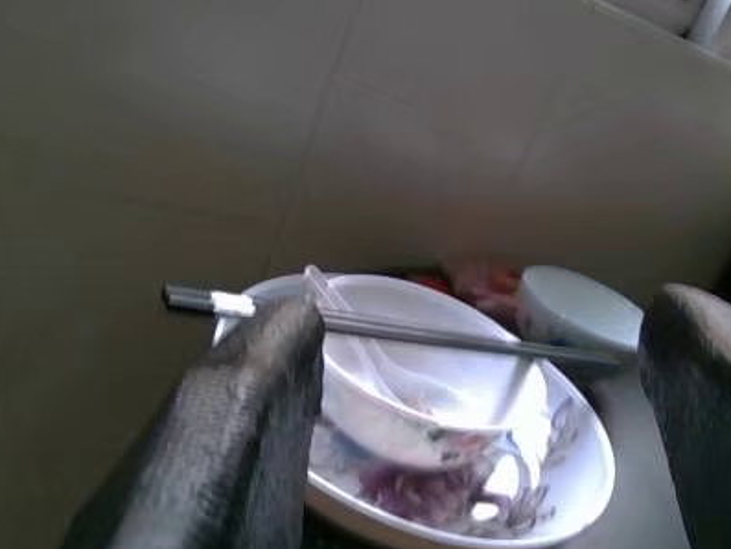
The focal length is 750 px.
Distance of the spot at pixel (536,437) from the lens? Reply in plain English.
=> Looks like 39.5 cm.
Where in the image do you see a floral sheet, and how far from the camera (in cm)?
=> This photo doesn't show any floral sheet.
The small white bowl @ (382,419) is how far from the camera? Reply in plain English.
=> It's roughly 31.7 cm from the lens.
